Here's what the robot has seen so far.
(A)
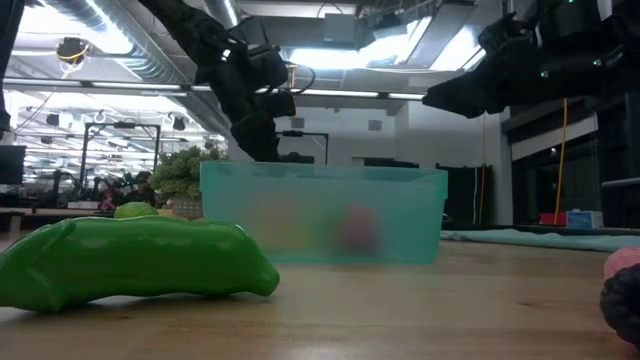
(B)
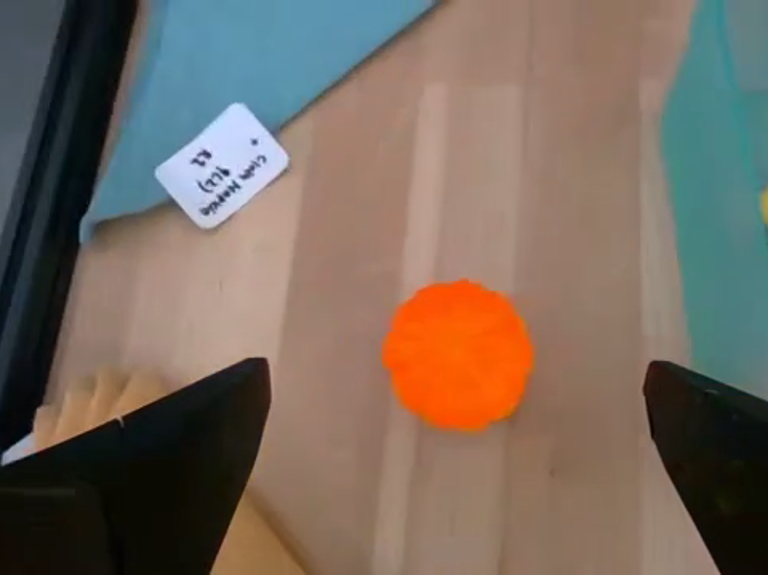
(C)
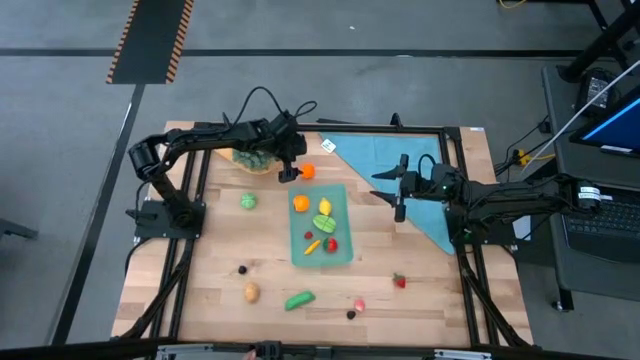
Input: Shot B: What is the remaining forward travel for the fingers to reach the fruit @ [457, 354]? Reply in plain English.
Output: Roughly 51mm ahead of the tips.
